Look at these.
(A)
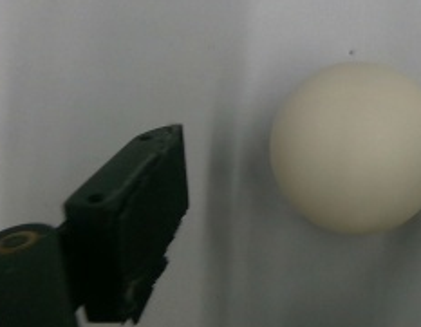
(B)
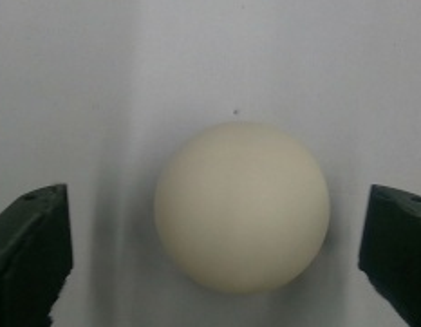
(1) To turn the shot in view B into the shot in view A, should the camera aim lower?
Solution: Yes.
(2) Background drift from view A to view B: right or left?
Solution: Left.
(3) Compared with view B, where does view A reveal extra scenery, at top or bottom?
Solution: Bottom.
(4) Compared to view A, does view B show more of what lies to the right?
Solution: Yes.
